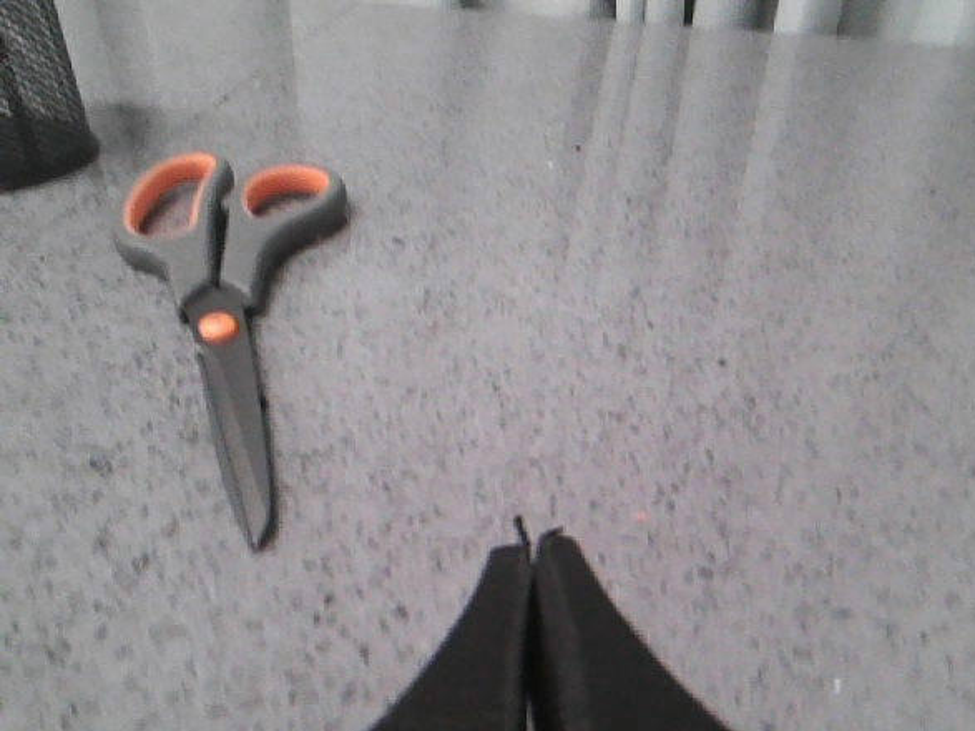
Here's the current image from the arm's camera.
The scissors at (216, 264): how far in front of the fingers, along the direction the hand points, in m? 0.164
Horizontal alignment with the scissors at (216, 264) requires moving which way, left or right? left
